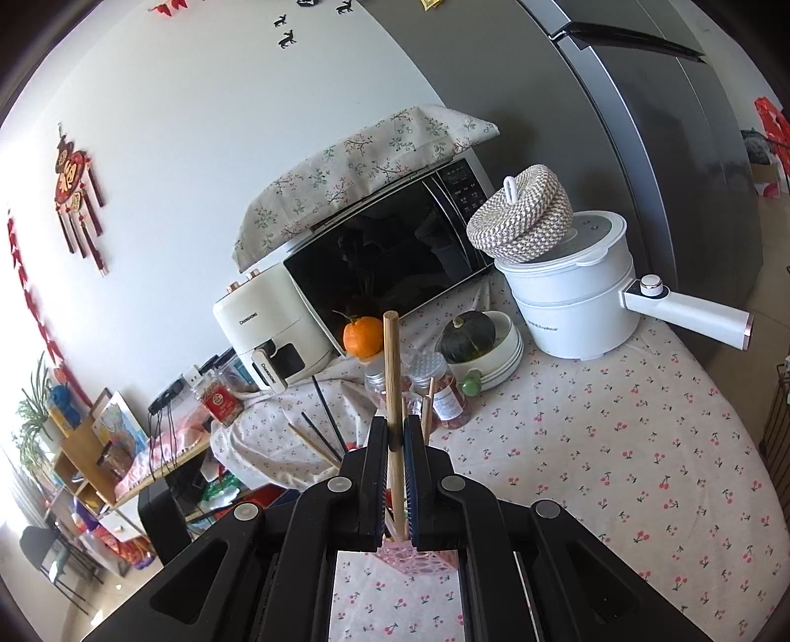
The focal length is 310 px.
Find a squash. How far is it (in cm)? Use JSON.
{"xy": [470, 335], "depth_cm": 49.6}
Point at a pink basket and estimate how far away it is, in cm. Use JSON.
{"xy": [401, 556], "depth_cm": 25.9}
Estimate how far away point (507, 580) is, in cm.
4.3
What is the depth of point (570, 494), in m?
0.28
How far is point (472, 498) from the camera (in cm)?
7.1
